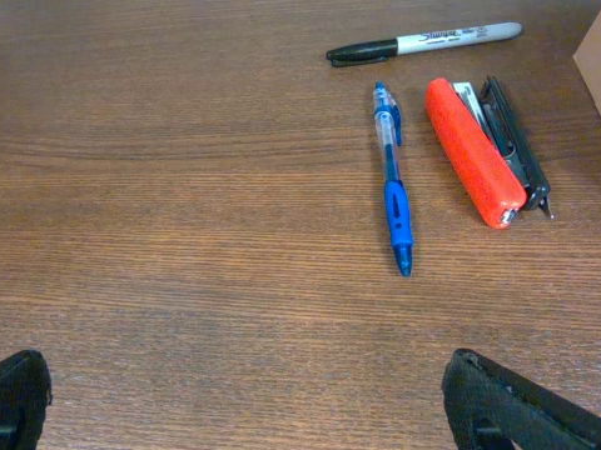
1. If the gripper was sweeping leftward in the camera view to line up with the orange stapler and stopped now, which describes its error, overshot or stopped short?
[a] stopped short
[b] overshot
[b] overshot
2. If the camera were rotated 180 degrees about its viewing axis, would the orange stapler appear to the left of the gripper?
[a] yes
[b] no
[a] yes
